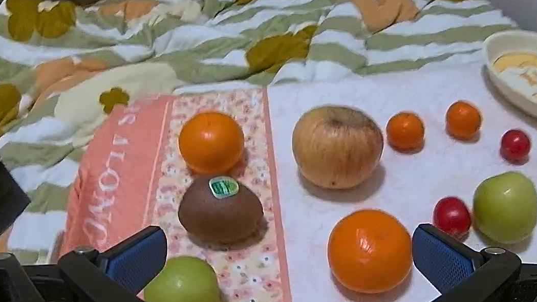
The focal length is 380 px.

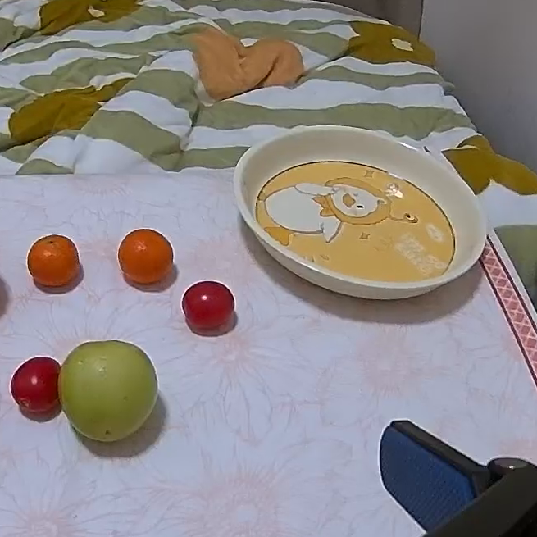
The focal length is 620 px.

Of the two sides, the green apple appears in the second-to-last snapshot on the right.
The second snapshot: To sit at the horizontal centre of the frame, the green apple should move right.
